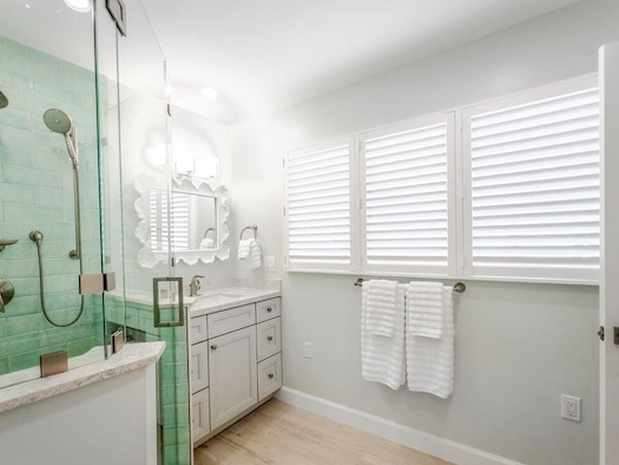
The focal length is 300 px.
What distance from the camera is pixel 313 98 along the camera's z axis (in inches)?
96.5

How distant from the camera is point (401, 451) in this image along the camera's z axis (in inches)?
73.8

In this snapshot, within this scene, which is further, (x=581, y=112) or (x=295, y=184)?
(x=295, y=184)

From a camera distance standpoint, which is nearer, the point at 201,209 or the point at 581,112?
the point at 581,112

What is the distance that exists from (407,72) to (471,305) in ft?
4.99

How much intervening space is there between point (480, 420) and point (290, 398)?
53.2 inches

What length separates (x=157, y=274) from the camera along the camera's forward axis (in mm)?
1446

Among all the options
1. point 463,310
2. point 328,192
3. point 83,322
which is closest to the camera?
point 83,322

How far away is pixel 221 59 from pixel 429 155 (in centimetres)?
144

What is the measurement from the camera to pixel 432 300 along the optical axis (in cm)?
184

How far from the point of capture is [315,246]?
7.72ft

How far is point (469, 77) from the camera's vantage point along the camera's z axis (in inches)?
73.9

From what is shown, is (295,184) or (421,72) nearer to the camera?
(421,72)

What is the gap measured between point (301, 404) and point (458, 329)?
1352 millimetres

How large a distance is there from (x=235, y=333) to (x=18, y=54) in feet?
6.13

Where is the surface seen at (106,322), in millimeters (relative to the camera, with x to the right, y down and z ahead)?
(-724, 322, 997)

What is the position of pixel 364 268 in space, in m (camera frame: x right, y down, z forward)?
(0.38, 0.26, 2.13)

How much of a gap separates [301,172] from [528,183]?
1.46m

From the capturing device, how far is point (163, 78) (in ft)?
5.63

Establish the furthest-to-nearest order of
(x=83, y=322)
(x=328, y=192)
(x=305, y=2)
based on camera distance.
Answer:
(x=328, y=192) > (x=305, y=2) > (x=83, y=322)

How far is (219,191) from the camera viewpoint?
2.71m

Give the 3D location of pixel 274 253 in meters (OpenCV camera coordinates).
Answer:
(-0.32, 0.19, 2.59)

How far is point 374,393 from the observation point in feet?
6.81
